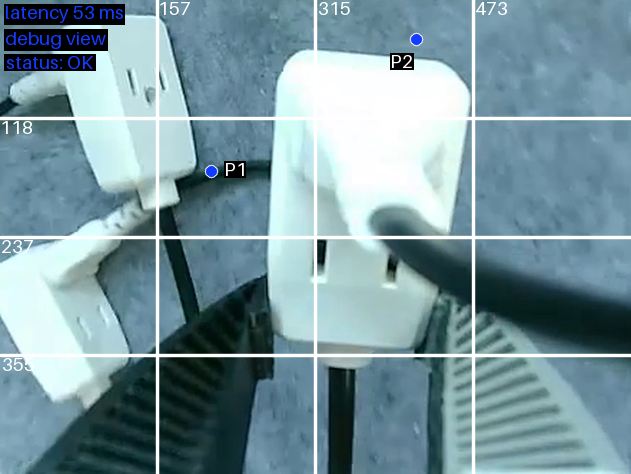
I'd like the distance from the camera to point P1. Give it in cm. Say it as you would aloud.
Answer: twenty centimetres
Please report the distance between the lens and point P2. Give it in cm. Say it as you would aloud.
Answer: eighteen centimetres
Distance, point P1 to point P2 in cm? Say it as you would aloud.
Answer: eight centimetres
